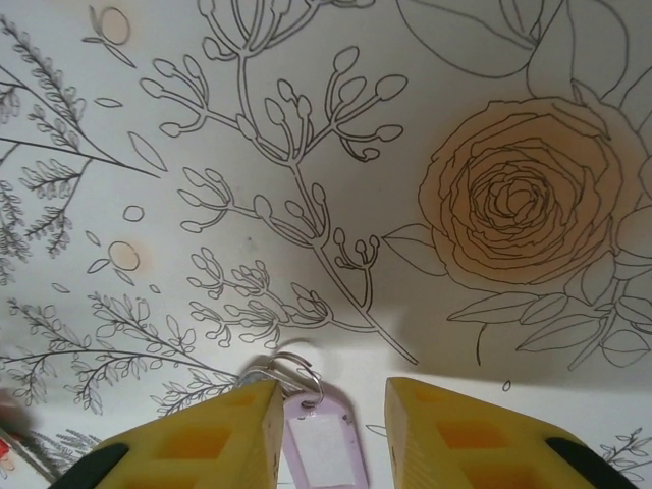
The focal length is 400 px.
1. Does the gap between the lens and the purple-tagged key at (323,449) exceed 5.8 cm? (yes/no)
yes
2. For this image, determine the depth of pixel (455,247). Round it.
about 8 cm
3. Is pixel (422,448) at a shallower depth than pixel (53,142)? (yes/no)
yes
4. Could you estimate how far pixel (116,68) is from the camera? Round it.
about 8 cm
5. In this image, which is closer: pixel (38,320) or pixel (580,104)?
pixel (580,104)
